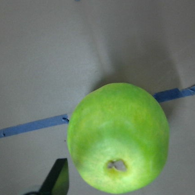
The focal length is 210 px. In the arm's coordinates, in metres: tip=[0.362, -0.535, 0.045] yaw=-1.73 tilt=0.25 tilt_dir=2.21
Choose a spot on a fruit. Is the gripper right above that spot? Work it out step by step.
Fruit: pixel (118, 135)
Where the gripper would land: (131, 163)
Gap right in the picture ≈ -0.006 m
Gap up in the picture ≈ 0.033 m
Picture right, in the arm's axes = (cos(yaw), sin(yaw)) = (cos(-1.73), sin(-1.73)) = (-0.159, -0.987)
Picture up, in the arm's axes = (-sin(yaw), cos(yaw)) = (0.987, -0.159)
Move = gap right × picture right + gap up × picture up = -0.006 × (-0.159, -0.987) + 0.033 × (0.987, -0.159) = (0.034, 0.001) m
New position = tip + move = (0.362, -0.535) + (0.034, 0.001) = (0.396, -0.534) m
Length of the move = √(0.034² + 0.001²) = 0.034 m
Lined up (within 0.02 m)? 0.034 ≥ 0.02, so no
